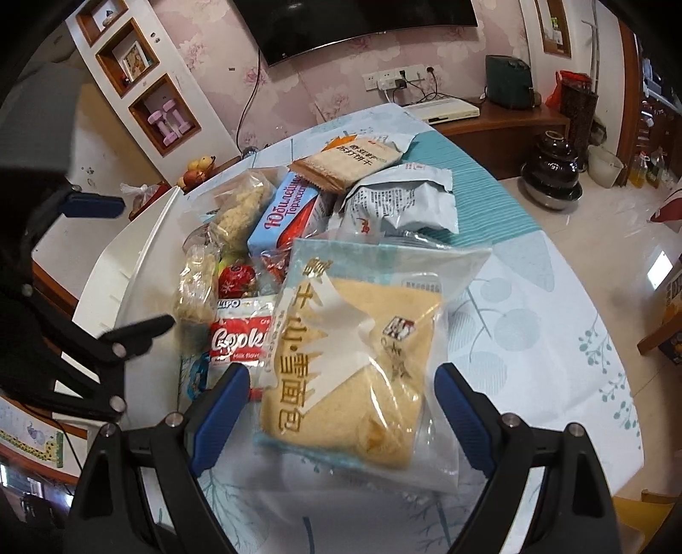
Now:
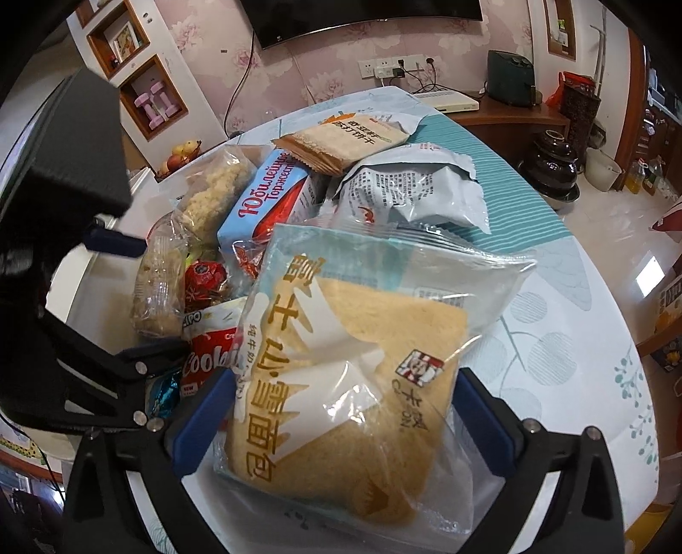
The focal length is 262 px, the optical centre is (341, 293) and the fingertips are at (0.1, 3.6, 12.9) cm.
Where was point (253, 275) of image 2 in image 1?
[279, 276]
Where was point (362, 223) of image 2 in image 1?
[359, 234]
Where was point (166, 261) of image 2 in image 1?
[203, 264]
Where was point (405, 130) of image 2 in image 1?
[399, 149]
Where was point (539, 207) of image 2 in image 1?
[511, 209]
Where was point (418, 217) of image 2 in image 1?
[402, 225]
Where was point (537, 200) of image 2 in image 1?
[509, 203]
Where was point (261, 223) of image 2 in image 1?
[283, 234]
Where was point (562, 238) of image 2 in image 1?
[528, 233]
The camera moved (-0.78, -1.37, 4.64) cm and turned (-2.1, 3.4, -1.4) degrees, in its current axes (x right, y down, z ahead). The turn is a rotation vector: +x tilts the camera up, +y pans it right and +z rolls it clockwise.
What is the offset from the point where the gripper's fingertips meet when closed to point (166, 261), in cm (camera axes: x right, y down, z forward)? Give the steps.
Same point in image 1: (203, 264)
Lens distortion: too large to triangulate
Estimated depth ≈ 13.4 cm
Right of the camera ≈ -10.8 cm
Down from the camera ≈ -2.0 cm
Offset = (right, down, depth) - fingertips = (-10.8, -2.0, 13.4) - (0.1, 3.6, 12.9) = (-10.9, -5.6, 0.5) cm
Between the fingers? no
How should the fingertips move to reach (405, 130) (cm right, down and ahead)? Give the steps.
Same point in image 1: (399, 149)
Lens distortion: too large to triangulate
Estimated depth ≈ 22.4 cm
Right of the camera ≈ 6.5 cm
Down from the camera ≈ -16.7 cm
Offset = (right, down, depth) - fingertips = (6.5, -16.7, 22.4) - (0.1, 3.6, 12.9) = (6.4, -20.3, 9.5) cm
Between the fingers? no
